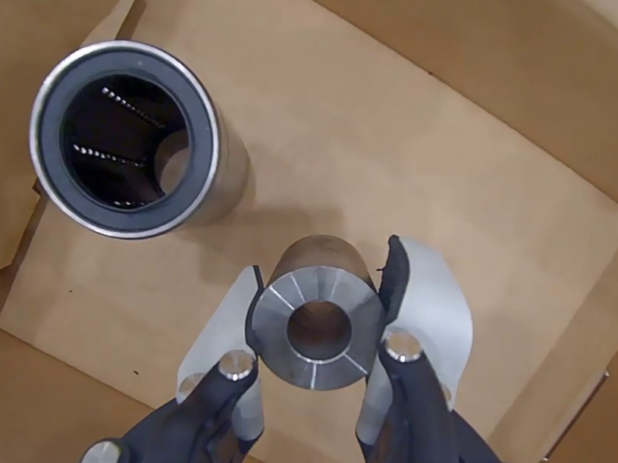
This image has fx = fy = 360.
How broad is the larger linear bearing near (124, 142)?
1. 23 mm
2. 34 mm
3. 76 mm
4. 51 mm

4

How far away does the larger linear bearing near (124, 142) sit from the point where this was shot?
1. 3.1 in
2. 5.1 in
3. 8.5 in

2

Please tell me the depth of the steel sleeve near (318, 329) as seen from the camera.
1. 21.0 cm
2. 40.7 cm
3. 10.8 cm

3

